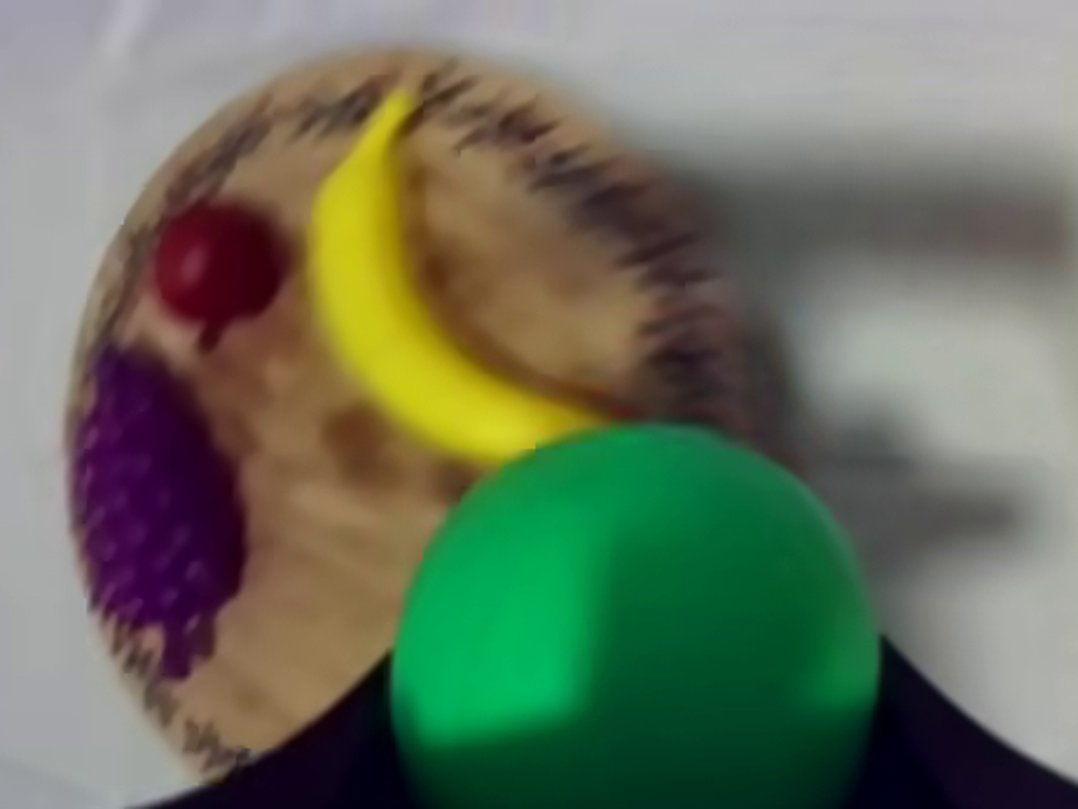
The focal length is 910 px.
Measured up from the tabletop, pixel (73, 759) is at 0 inches.
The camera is 11 inches above the tabletop.
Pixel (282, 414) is 0 inches above the tabletop.
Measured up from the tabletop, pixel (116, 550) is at 2 inches.
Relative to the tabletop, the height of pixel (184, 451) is 1 inch.
